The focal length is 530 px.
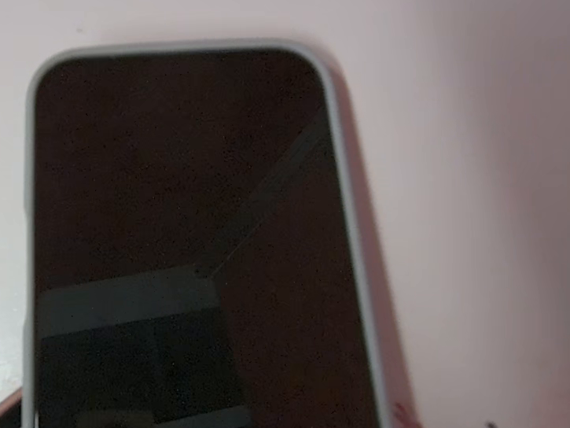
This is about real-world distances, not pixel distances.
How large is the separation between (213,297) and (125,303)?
21 millimetres

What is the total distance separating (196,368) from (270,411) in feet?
0.06

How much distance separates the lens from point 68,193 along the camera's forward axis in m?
0.13

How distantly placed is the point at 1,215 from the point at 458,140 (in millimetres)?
118

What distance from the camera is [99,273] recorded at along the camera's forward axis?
0.404 ft

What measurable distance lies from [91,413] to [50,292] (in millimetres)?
30

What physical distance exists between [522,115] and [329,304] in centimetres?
6.4

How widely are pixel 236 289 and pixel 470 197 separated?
2.33 inches

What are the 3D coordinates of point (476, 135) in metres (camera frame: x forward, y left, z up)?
(0.154, -0.042, 0.016)

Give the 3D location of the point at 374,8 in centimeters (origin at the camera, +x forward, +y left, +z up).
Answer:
(16.3, -2.0, 4.9)

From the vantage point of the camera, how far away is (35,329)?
11.6 cm

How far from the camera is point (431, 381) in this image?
5.26 inches

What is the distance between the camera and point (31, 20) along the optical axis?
154mm

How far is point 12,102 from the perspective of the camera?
0.14 meters

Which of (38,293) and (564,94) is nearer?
(38,293)

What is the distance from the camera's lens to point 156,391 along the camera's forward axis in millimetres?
117

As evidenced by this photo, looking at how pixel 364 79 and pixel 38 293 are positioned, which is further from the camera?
pixel 364 79

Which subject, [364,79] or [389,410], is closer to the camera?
[389,410]

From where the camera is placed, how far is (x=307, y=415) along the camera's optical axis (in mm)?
122

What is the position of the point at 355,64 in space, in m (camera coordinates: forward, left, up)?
(0.158, -0.015, 0.035)

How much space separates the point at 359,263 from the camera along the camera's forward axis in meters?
0.14
